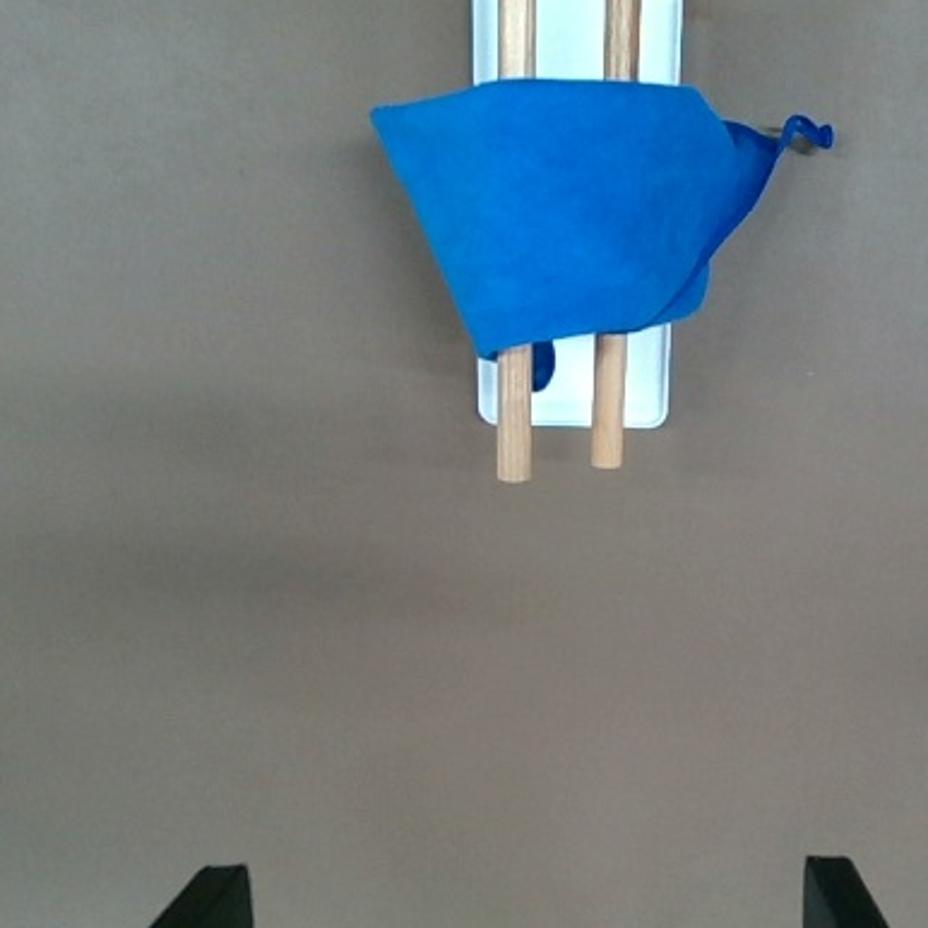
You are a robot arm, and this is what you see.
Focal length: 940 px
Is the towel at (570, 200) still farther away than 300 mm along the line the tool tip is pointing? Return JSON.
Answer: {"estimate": false}
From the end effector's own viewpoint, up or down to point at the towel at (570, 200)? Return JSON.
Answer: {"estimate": "up"}
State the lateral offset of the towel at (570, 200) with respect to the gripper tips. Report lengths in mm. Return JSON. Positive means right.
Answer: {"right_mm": 2}
